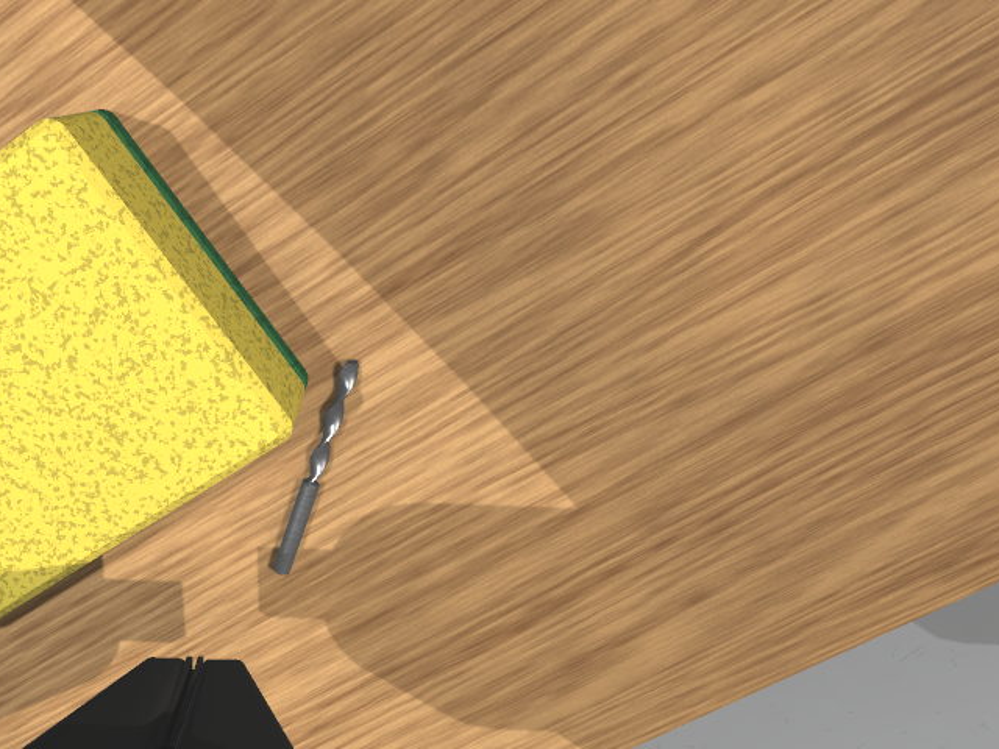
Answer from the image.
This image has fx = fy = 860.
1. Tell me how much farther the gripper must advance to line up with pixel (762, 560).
about 2.8 in
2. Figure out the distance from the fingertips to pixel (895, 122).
about 6.5 in
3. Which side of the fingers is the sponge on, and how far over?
left: 1.7 in
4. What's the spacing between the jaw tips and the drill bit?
about 2.8 in
